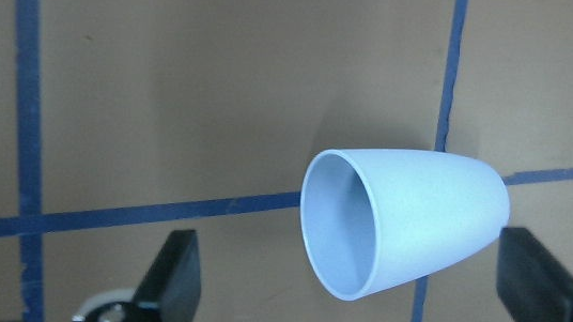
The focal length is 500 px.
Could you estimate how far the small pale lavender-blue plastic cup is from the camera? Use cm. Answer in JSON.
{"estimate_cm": 23.5}

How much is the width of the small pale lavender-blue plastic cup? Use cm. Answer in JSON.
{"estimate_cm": 6.8}

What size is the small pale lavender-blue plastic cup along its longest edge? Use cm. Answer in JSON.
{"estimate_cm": 12.1}

